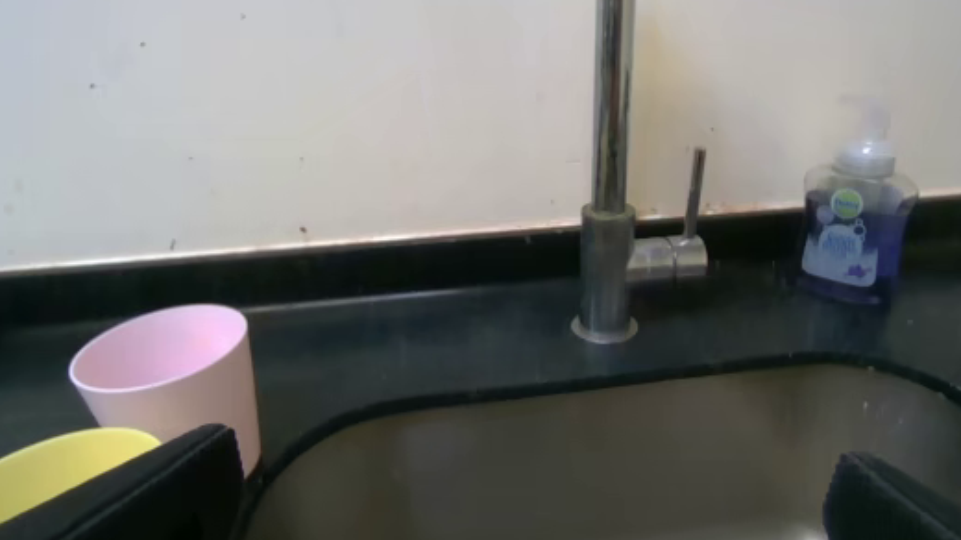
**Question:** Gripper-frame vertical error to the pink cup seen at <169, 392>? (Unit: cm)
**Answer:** down: 10.3 cm

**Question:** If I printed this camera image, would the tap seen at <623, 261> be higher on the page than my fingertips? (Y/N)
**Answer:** Y

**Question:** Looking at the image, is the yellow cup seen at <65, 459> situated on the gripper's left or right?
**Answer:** left

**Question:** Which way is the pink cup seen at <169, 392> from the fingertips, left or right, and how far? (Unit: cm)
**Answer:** left: 16.5 cm

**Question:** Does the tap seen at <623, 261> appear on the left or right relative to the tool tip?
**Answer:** right

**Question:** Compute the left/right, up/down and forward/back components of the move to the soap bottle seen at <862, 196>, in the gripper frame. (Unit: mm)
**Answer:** right: 240 mm, down: 97 mm, forward: 355 mm

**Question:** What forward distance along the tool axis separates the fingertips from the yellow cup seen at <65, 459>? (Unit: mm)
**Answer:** 98 mm

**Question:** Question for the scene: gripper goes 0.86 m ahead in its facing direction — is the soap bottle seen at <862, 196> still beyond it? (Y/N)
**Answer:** N

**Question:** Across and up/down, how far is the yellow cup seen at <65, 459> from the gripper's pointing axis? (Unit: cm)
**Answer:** left: 18.7 cm, down: 10.5 cm

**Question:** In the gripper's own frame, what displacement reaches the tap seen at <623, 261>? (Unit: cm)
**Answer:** right: 5.5 cm, down: 11.8 cm, forward: 28.9 cm

